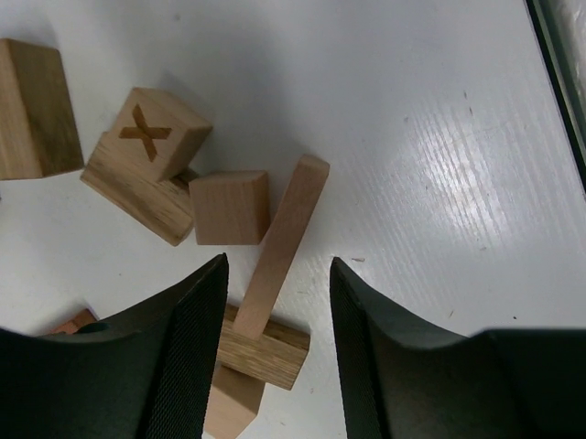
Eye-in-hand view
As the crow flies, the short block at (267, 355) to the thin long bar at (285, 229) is 7.8 cm.
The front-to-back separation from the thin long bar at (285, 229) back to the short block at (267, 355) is 3.4 cm.
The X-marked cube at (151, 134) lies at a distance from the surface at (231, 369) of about 13.3 cm.
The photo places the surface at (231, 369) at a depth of 20.2 cm.
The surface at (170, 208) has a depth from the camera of 17.8 cm.
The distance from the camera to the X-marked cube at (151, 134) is 15.4 cm.
